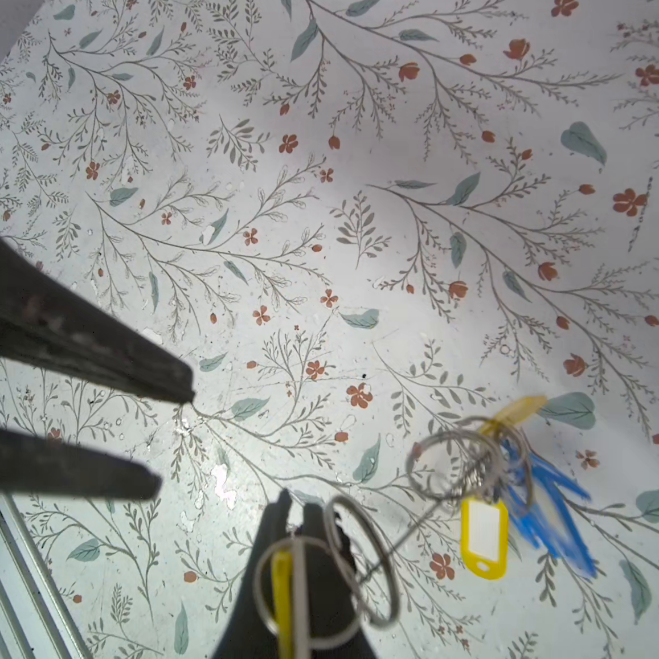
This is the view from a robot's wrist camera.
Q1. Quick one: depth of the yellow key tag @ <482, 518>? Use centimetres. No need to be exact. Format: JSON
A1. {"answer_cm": 22}

